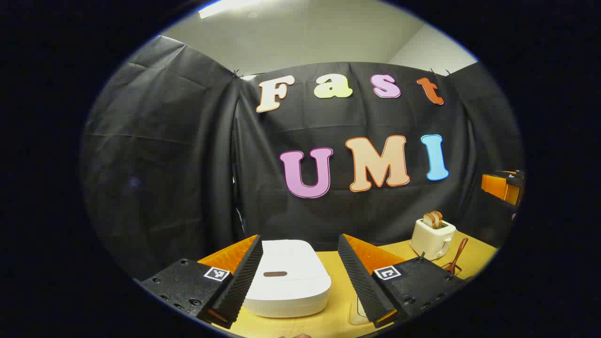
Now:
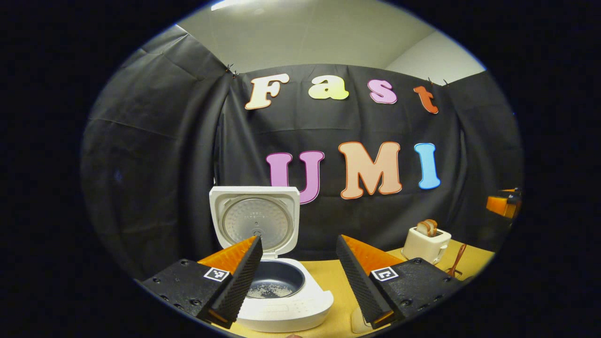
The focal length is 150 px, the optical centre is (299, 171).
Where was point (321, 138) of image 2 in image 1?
[329, 135]
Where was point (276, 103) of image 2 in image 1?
[284, 104]
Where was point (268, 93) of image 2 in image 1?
[276, 95]
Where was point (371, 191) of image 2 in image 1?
[379, 184]
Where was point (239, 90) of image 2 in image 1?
[248, 94]
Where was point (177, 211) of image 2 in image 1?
[201, 209]
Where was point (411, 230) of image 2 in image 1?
[418, 221]
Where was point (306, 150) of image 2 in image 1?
[316, 148]
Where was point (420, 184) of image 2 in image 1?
[428, 175]
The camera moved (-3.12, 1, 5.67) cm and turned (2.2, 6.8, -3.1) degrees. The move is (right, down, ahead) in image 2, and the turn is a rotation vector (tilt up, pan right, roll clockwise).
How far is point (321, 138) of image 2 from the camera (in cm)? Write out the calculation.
Match in image 1: (329, 135)
Lens distortion: small
Corrected for the turn = (329, 135) rotated by (-2.2, -6.8, 3.1) degrees = (312, 143)
Shift in x = 312 - 321 = -9 px, too small to triangulate
Depth ≈ 71.3 cm
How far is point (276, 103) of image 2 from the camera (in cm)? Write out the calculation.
Match in image 1: (284, 104)
Lens distortion: too large to triangulate
Depth ≈ 78.8 cm
